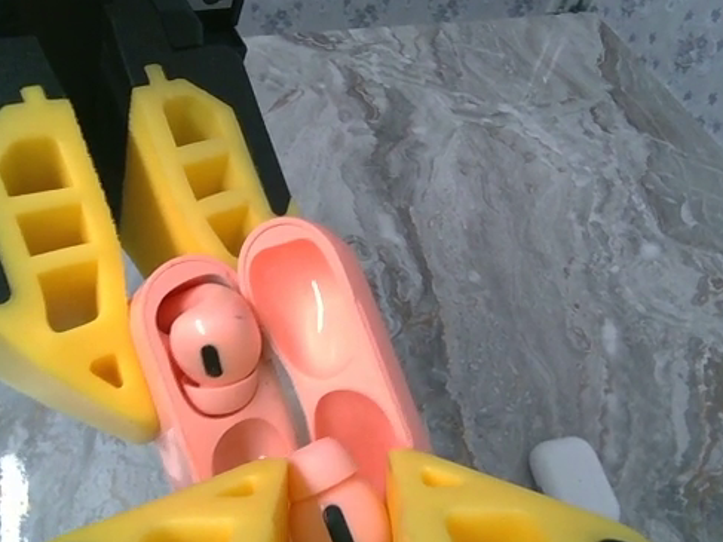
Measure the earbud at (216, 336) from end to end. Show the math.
Real span: about 1.8 cm
Edges: (216, 284), (216, 386)
Apparent span = 386 - 284 = 102 px
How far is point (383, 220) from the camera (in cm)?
50.3
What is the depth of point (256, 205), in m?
0.122
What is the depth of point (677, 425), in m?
0.414
